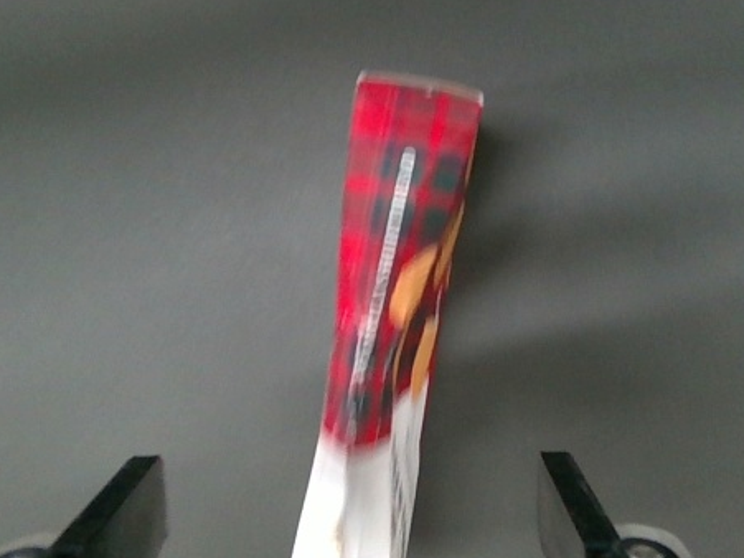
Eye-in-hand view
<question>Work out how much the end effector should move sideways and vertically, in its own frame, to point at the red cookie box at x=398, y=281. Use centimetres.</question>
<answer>Right 1.4 cm, then up 3.7 cm</answer>
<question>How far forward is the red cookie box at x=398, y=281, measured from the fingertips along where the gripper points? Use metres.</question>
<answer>About 0.046 m</answer>
